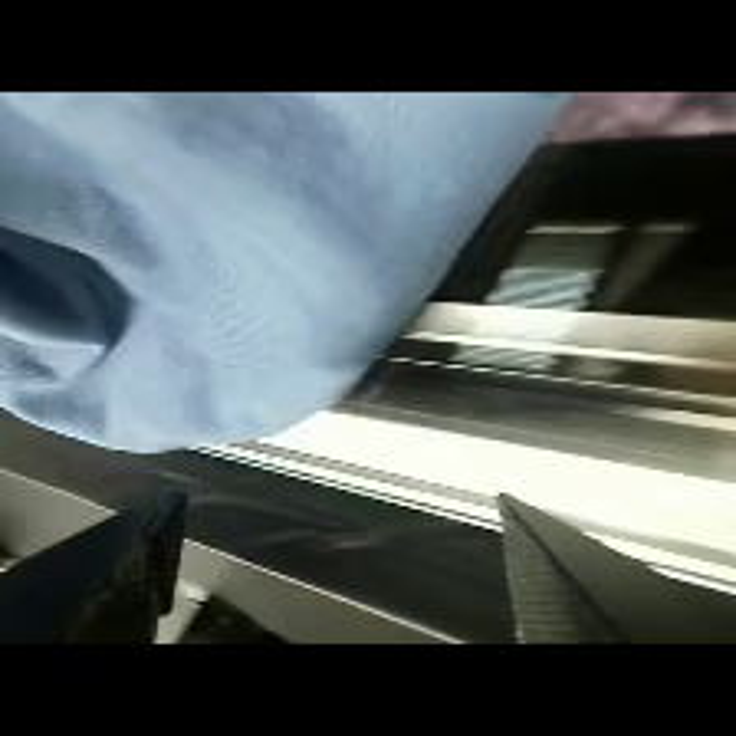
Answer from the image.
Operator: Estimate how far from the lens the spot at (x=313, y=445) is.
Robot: Approx. 0.258 metres
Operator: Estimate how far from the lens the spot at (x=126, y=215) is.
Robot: Approx. 0.180 metres
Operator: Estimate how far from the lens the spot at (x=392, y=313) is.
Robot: Approx. 0.155 metres
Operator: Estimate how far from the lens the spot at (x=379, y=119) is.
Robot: Approx. 0.114 metres
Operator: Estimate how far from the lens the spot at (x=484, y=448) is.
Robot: Approx. 0.209 metres
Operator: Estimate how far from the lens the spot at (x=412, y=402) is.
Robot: Approx. 0.211 metres
